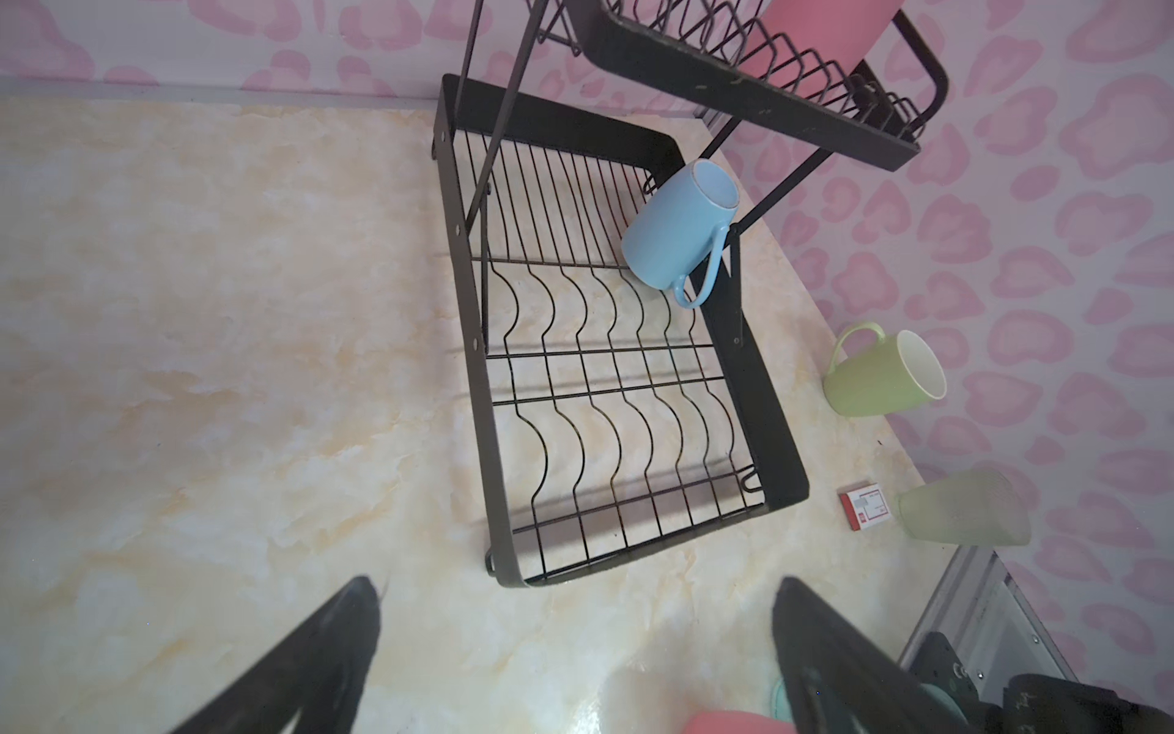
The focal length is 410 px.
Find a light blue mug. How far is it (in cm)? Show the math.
Location: (679, 230)
Opposite edges: (648, 202), (722, 250)
Size in pixels = √((722 - 648)² + (250 - 202)²) = 88 px
Physical size ≈ 8.5 cm
Depth = focal length × physical size / size in pixels = 410 × 8.5 / 88 = 39.6 cm
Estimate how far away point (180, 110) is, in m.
0.328
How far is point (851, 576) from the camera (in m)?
0.447
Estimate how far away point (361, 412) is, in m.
0.302
